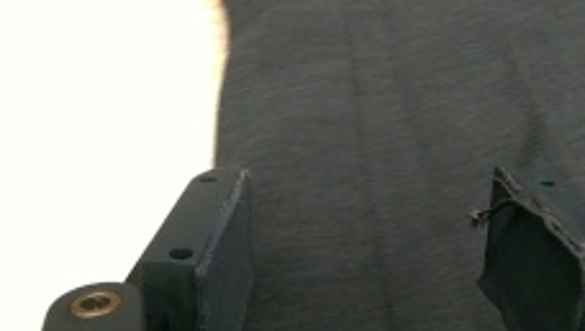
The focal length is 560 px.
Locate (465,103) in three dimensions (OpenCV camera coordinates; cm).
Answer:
(5.2, -1.8, 16.5)

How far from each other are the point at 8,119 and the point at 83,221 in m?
0.04

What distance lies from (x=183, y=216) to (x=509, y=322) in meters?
0.06

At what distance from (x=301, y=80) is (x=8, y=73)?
3.29 inches

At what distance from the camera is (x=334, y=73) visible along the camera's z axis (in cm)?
16.9

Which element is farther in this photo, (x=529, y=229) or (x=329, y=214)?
(x=329, y=214)

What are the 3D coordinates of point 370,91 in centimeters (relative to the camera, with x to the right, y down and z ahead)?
(2.3, -2.2, 16.5)

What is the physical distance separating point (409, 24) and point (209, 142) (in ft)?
0.26

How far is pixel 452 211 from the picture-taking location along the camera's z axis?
0.470 feet

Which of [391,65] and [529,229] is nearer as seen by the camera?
[529,229]

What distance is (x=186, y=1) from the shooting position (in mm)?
184

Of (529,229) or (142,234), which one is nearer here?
(529,229)

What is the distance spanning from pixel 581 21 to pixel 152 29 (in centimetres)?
14.2

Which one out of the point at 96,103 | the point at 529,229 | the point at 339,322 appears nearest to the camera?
the point at 529,229

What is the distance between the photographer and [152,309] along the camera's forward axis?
7.4cm

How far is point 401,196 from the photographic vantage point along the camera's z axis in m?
0.14

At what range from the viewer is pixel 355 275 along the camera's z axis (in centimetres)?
13.2

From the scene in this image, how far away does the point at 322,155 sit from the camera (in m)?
0.15

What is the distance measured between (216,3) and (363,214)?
3.48 inches

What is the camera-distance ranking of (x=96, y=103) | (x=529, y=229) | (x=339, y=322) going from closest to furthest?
(x=529, y=229), (x=339, y=322), (x=96, y=103)

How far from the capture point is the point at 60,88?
0.16 metres

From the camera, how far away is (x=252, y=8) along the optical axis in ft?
0.60

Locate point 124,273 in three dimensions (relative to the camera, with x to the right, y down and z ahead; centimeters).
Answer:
(-3.9, 2.6, 13.3)
